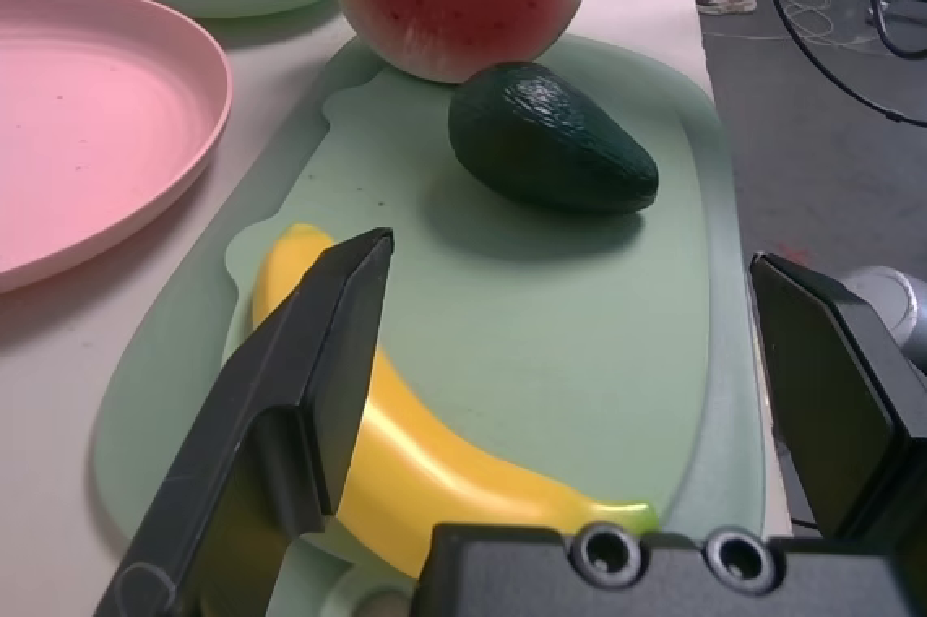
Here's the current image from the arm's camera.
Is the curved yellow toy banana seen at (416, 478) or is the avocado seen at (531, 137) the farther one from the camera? avocado
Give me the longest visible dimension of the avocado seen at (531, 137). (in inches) 3.2
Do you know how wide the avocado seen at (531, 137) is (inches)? 1.8
